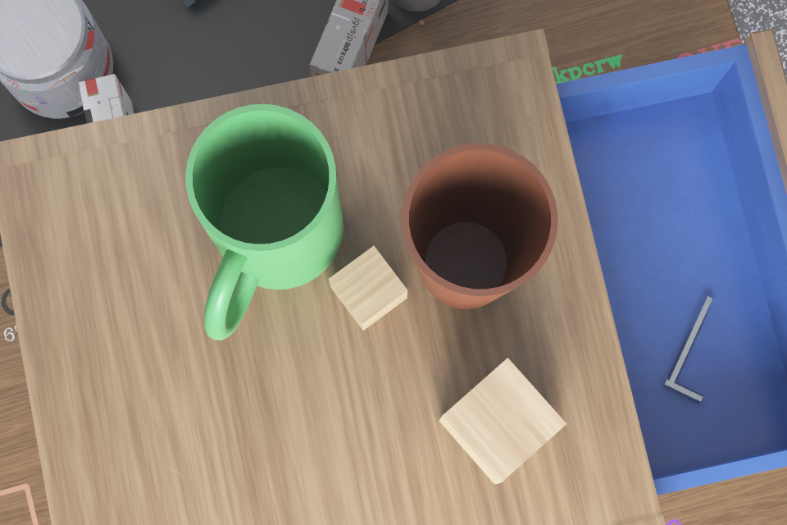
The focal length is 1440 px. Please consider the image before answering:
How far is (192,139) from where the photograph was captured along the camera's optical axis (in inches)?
29.15

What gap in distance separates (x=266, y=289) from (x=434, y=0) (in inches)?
18.13

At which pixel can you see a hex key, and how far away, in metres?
(685, 353), 0.806 metres

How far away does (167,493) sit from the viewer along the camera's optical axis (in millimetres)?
710

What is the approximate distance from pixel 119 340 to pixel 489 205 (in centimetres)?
19.7

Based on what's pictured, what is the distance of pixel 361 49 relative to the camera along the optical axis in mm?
1079

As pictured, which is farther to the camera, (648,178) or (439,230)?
(648,178)

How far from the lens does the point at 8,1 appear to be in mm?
1040

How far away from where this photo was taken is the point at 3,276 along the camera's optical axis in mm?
1109

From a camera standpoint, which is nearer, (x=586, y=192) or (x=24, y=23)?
(x=586, y=192)

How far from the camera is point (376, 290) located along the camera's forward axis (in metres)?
0.70

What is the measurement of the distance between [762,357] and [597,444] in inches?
5.83

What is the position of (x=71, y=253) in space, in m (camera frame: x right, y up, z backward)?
(-0.163, 0.005, -0.730)

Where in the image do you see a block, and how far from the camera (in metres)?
(368,288), 0.700 metres

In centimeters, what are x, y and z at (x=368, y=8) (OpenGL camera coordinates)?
(-1.9, 18.9, -107.3)

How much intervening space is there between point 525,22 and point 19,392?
487 mm

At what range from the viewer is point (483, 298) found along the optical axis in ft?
2.06

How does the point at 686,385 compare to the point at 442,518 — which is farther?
the point at 686,385

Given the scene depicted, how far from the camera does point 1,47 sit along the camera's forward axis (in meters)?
1.03
